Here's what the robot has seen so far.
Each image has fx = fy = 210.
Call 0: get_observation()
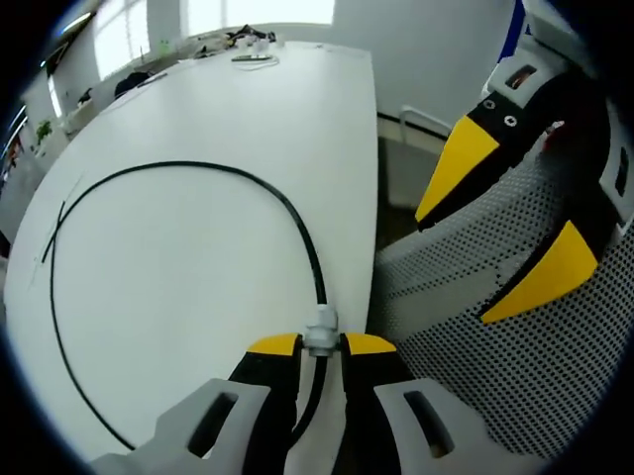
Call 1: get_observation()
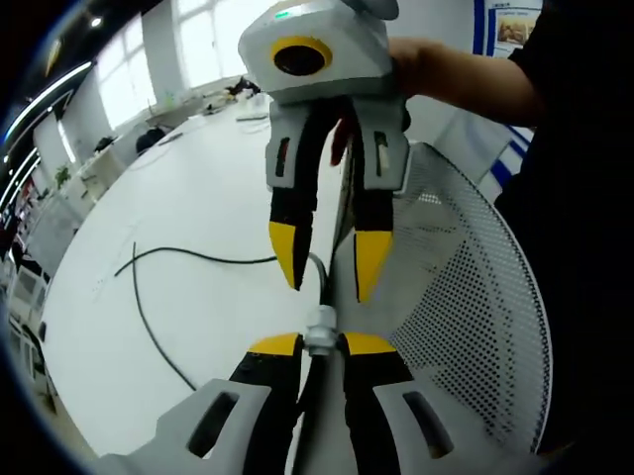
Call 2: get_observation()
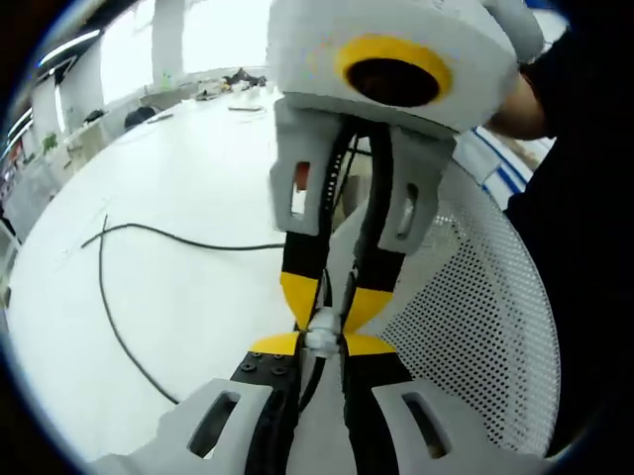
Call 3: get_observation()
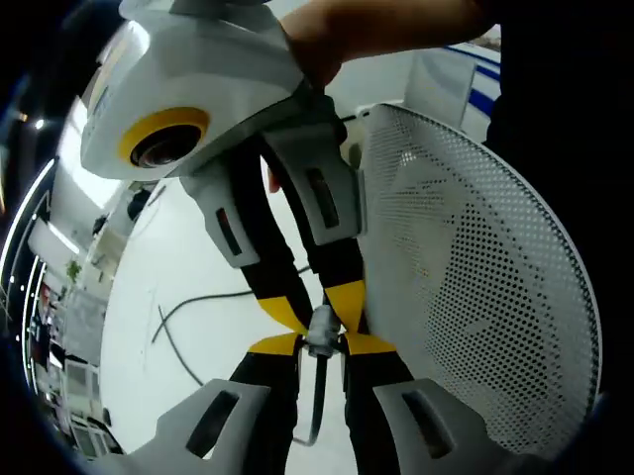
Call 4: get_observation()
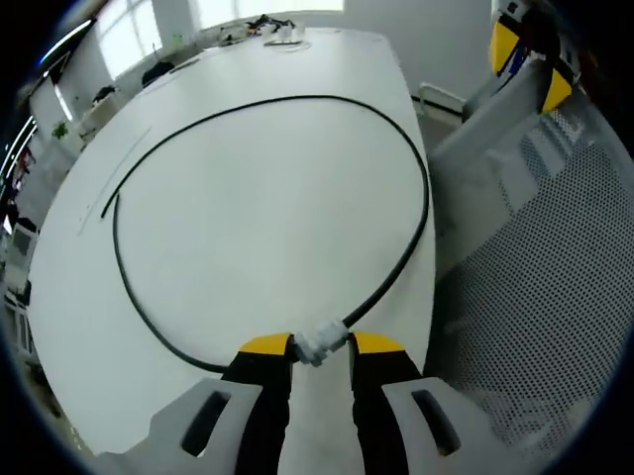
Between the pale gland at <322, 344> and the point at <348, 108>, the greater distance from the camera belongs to the point at <348, 108>.
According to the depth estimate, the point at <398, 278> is 17.7 cm from the camera.
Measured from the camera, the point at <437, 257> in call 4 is 19.9 cm away.
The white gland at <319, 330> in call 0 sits 11.0 cm from the camera.
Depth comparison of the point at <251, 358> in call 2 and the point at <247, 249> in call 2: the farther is the point at <247, 249> in call 2.
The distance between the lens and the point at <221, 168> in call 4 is 23.6 cm.
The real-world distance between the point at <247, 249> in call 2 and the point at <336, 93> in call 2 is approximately 30.1 cm.
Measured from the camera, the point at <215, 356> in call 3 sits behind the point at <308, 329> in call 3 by 18.9 cm.
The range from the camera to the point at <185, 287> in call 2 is 25.5 cm.
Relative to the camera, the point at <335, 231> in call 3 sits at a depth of 8.3 cm.
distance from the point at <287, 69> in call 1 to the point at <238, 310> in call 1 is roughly 31.6 cm
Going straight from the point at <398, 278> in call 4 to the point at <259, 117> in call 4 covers 30.7 cm.
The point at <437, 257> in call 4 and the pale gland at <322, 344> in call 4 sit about 16.4 cm from each other.
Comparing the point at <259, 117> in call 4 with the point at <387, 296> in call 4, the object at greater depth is the point at <259, 117> in call 4.
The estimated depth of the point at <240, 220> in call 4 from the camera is 20.3 cm.
